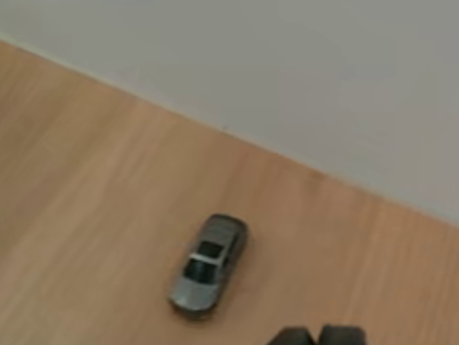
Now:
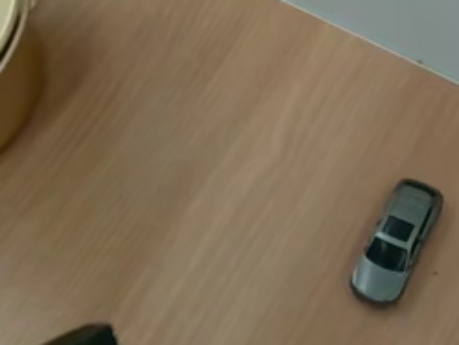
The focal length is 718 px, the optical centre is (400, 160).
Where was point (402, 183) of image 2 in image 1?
[213, 217]
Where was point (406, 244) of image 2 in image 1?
[217, 261]
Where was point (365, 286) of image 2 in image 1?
[183, 300]
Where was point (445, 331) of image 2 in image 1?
[253, 335]
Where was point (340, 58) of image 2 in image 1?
[155, 125]
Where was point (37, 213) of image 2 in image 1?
out of view
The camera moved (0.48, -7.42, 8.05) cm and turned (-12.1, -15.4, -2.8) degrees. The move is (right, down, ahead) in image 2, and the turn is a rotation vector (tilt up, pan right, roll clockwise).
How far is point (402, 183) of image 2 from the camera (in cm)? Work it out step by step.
In image 1: (213, 217)
Lens distortion: small
With the camera's turn undone = (213, 217) rotated by (12.1, 15.4, 2.8) degrees = (411, 60)
Disparity in y = 60 − 183 = -123 px
Pixels from centre = 60 − 160 = -100 px
Depth = (focal length × move down − pixels from centre × move ahead) ÷ disparity = (718 × (-7.42) − (-100) × 8.05) ÷ (-123) = (-5327.56 − (-805)) ÷ (-123) = -4522.56 ÷ (-123) = 36.8 cm
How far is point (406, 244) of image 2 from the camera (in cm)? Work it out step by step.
In image 1: (217, 261)
Lens distortion: small
With the camera's turn undone = (217, 261) rotated by (12.1, 15.4, 2.8) degrees = (414, 103)
Disparity in y = 103 − 244 = -141 px
Pixels from centre = 103 − 160 = -57 px
Depth = (focal length × move down − pixels from centre × move ahead) ÷ disparity = (718 × (-7.42) − (-57) × 8.05) ÷ (-141) = (-5327.56 − (-458.85)) ÷ (-141) = -4868.71 ÷ (-141) = 34.5 cm
